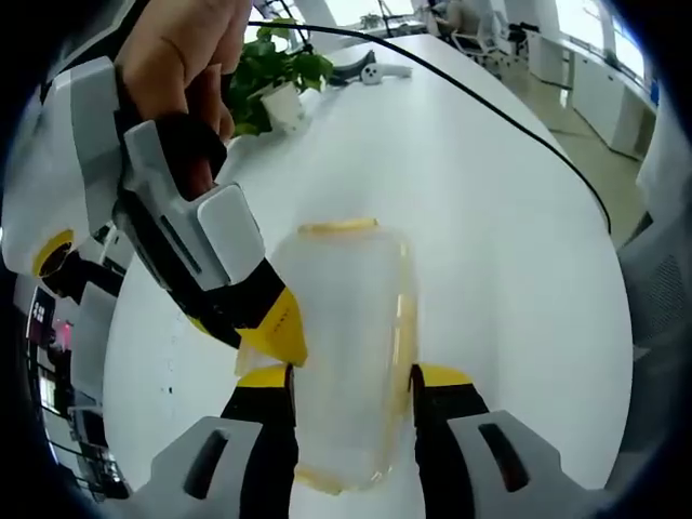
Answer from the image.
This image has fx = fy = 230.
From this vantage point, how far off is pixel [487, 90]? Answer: 0.328 m
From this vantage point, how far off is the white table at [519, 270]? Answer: 0.170 m
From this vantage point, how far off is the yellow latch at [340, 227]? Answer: 0.257 m
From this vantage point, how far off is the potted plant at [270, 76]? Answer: 0.335 m
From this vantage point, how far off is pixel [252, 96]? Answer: 0.342 m
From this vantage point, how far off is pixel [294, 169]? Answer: 0.361 m
